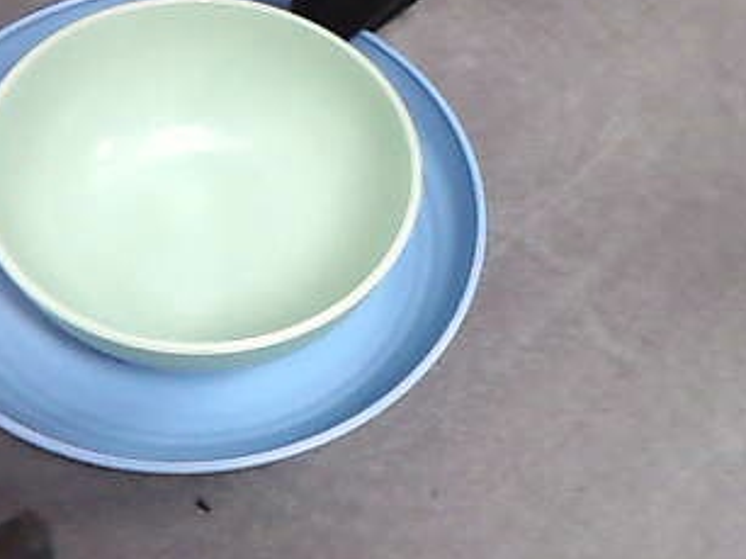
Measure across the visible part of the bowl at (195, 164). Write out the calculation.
Actual size ≈ 13.9 cm
Opposite edges: (53, 317), (335, 35)
Size in pixels = sqrt((335 - 53)^2 + (317 - 35)^2) = 399 px
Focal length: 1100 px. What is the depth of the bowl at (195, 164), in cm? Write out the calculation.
Depth = focal length * actual size / size in pixels = 1100 * 13.9 / 399 = 38.3 cm
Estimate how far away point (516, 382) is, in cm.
39.3
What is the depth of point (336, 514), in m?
0.36
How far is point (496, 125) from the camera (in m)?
0.45
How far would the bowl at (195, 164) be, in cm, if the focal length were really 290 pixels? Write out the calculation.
Depth = focal length * actual size / size in pixels = 290 * 13.9 / 399 = 10.1 cm
